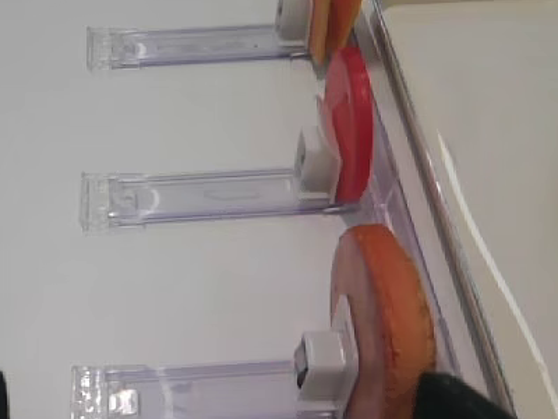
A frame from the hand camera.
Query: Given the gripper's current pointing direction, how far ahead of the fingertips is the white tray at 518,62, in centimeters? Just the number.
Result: 37.6
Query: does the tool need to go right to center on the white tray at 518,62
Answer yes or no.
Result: Yes
